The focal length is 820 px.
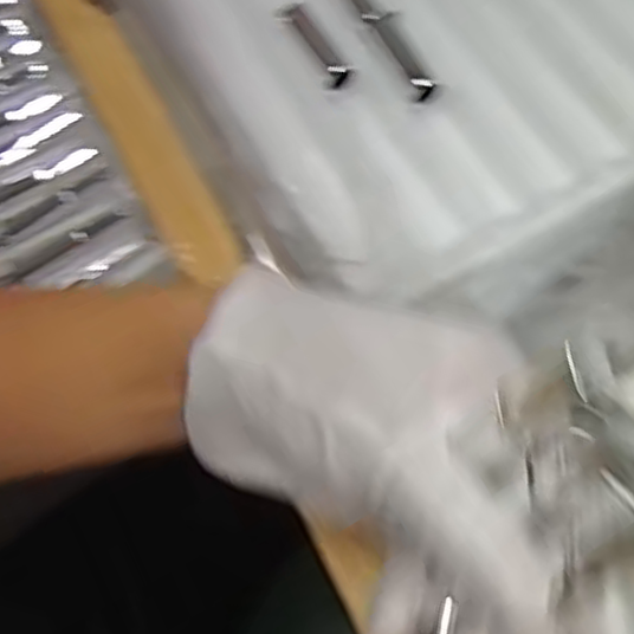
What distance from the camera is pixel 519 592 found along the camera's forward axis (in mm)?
202

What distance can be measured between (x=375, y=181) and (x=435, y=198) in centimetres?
2.8

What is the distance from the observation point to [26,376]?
28.6 cm

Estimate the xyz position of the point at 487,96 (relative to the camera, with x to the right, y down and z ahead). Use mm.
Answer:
(82, -105, 375)

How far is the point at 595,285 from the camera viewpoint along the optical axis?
0.35 m

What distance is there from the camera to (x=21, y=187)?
58.1 cm

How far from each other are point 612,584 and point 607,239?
18.0 centimetres

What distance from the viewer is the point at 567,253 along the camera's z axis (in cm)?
34.3

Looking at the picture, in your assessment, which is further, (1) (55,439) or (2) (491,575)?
(1) (55,439)

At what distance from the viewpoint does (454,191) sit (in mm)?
353

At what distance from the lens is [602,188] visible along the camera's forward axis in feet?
1.13

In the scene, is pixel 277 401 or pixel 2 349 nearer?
pixel 277 401

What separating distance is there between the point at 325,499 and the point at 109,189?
37.8 centimetres

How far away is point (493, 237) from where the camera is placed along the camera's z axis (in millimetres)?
341

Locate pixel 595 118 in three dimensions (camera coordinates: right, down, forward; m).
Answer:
(0.130, -0.091, 0.362)

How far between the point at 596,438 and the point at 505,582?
0.131 feet

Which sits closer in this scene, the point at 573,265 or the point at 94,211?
the point at 573,265

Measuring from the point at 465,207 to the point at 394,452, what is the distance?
0.547 feet

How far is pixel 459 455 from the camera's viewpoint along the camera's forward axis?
22.6 cm

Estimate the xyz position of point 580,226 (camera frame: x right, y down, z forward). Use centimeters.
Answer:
(11.4, -3.9, 34.3)

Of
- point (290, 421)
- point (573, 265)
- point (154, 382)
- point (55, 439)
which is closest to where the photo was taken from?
point (290, 421)

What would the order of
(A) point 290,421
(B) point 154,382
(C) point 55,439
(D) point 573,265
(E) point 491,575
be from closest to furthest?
(E) point 491,575 → (A) point 290,421 → (B) point 154,382 → (C) point 55,439 → (D) point 573,265

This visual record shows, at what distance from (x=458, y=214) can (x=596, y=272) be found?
0.07 meters
